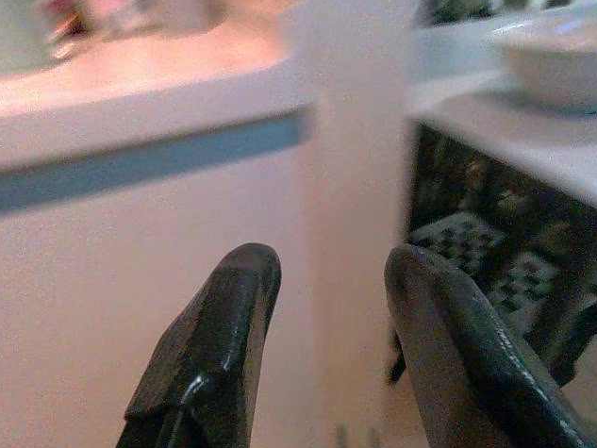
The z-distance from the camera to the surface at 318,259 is 0.394 m.
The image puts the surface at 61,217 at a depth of 0.276 m.
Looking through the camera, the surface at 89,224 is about 0.286 m away.
